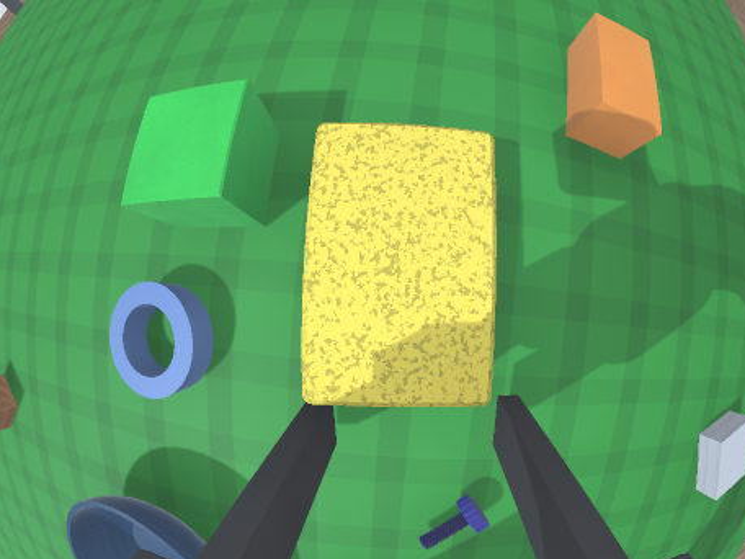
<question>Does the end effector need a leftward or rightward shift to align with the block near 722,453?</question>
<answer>right</answer>
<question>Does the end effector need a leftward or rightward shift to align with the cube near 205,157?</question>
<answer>left</answer>
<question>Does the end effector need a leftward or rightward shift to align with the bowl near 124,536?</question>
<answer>left</answer>
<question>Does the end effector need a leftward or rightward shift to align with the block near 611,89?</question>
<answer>right</answer>
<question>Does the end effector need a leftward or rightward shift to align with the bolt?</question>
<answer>right</answer>
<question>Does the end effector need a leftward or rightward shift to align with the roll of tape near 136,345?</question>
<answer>left</answer>
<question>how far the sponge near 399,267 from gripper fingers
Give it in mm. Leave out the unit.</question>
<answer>62</answer>
